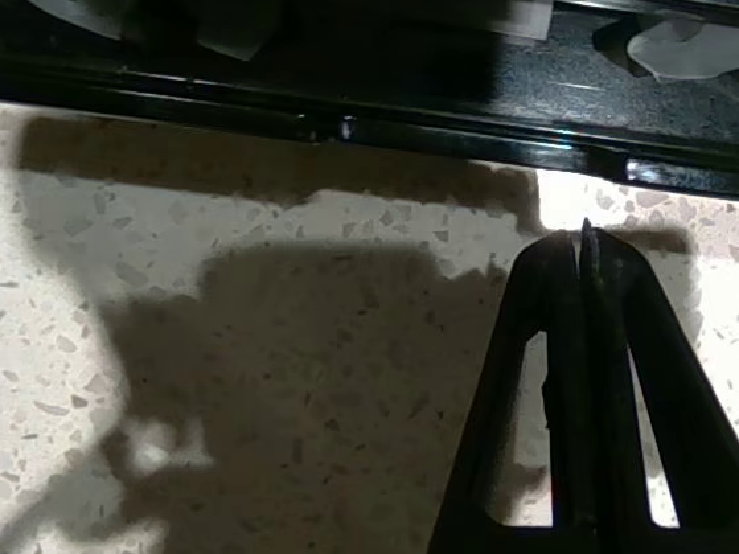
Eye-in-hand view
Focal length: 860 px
Q: what is the distance from camera to the point at x=415, y=345 minus the distance to the point at x=602, y=123
A: 4.6 cm
Q: what is the distance from camera to the point at x=452, y=249 minus the distance to the point at x=725, y=175
A: 4.8 cm
Q: what is the distance from camera to the point at x=344, y=282 minus the distance to the drawer at x=399, y=130
A: 4.9 cm
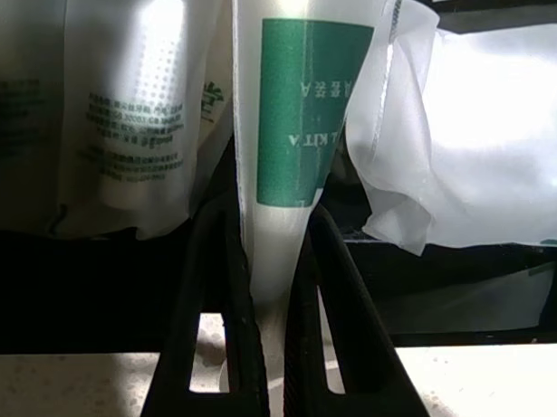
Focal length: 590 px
Q: what is the distance from camera to the point at x=544, y=159 minus the distance to the point at x=283, y=61
A: 6.4 cm
Q: what is the distance from camera to the point at x=417, y=127 minus the distance to the green-labelled stick at x=307, y=108
A: 4.1 cm
Q: what is the distance from camera to the point at x=510, y=97 minus the distance to the point at x=11, y=89
A: 2.9 cm
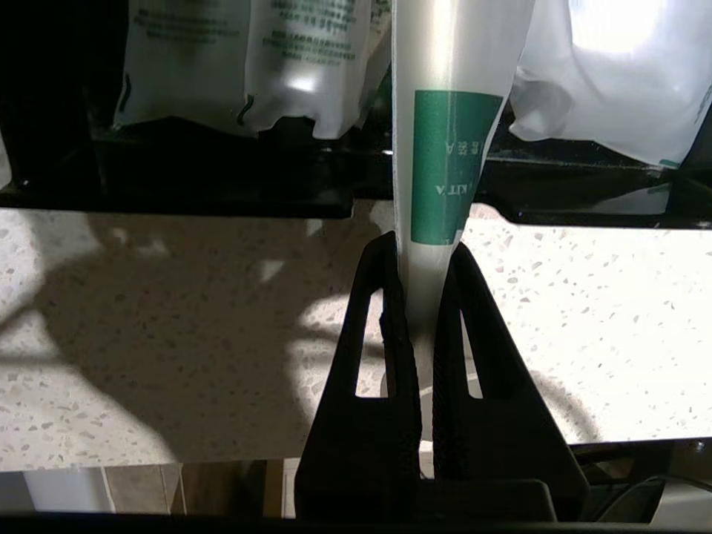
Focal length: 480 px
Q: what is the distance from camera to the point at x=622, y=411 minus the distance to the point at x=670, y=101
A: 9.9 cm
Q: what is the distance from camera to the point at x=61, y=391 minus the distance to the green-banded stick at x=448, y=163
A: 10.7 cm
Q: what is the distance from camera to the point at x=47, y=215 minus the distance to the point at x=132, y=58
A: 4.3 cm
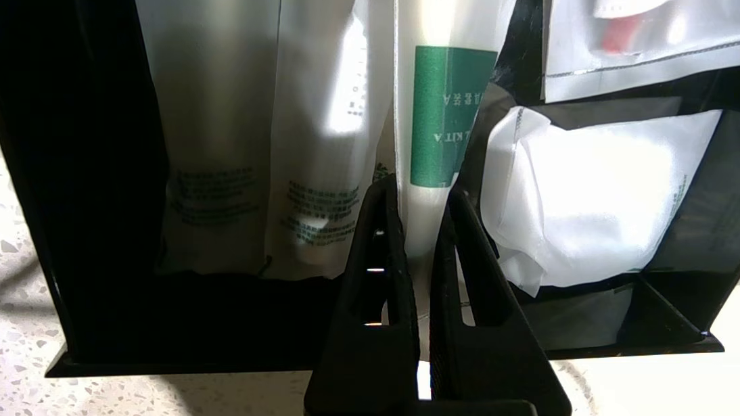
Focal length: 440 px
Q: what is the distance from camera to the point at x=615, y=368 minus the distance to the point at x=734, y=122
A: 8.5 cm
